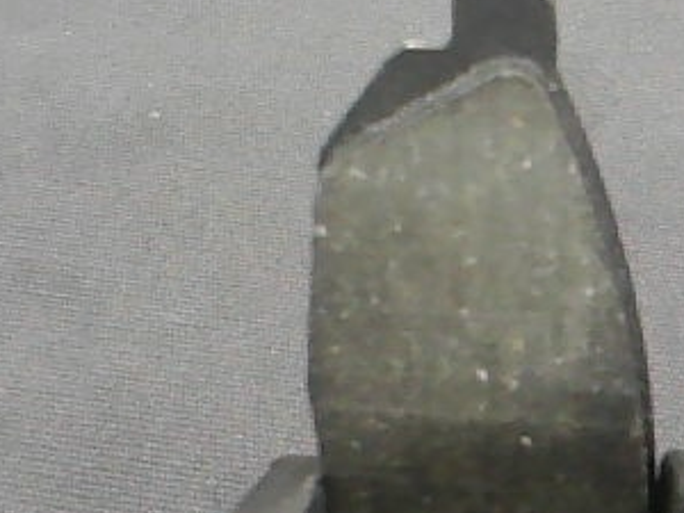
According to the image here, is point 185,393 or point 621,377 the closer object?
point 621,377

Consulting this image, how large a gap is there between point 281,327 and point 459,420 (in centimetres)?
29.3

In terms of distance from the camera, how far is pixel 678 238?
0.412 metres

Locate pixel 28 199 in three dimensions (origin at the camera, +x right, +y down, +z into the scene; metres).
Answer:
(-0.120, -0.022, 0.463)

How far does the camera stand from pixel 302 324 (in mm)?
402

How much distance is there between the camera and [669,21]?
1.618ft

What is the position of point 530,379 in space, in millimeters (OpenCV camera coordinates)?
(19, 13, 115)

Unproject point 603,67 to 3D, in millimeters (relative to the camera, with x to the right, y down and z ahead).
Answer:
(113, -82, 478)

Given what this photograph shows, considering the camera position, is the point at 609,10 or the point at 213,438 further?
the point at 609,10

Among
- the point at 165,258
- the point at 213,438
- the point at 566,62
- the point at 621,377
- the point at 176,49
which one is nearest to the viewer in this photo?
the point at 621,377

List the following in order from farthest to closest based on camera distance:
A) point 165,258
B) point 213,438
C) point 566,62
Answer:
point 566,62 → point 165,258 → point 213,438

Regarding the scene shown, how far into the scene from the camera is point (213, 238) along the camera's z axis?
17.26 inches

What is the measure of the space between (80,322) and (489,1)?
310 millimetres

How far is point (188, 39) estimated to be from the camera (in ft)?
1.700

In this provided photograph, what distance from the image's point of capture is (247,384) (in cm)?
39.4

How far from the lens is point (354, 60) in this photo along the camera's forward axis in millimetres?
498

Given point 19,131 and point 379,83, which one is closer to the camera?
point 379,83

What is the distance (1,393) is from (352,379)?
312mm

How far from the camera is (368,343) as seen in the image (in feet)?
0.383

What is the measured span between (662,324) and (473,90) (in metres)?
0.292

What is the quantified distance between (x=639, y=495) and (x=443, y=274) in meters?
0.031

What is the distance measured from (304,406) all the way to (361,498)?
26.8cm

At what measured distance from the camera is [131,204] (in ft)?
1.492
